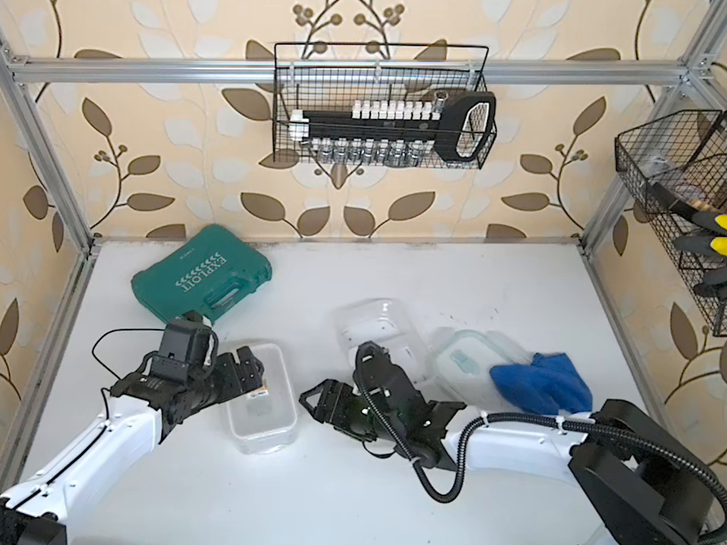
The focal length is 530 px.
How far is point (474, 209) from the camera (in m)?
1.20
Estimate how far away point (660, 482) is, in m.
0.48
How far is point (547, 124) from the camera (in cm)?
103.3
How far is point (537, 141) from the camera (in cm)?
106.7
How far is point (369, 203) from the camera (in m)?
1.19
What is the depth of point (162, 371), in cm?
67.3
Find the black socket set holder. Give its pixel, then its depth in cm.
(375, 130), 86.4 cm
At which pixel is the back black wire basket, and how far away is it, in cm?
(390, 106), 82.7 cm
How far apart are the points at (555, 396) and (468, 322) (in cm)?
22.2
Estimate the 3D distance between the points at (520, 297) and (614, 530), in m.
0.70
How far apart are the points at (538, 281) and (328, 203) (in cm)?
49.1
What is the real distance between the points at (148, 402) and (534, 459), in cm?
41.5
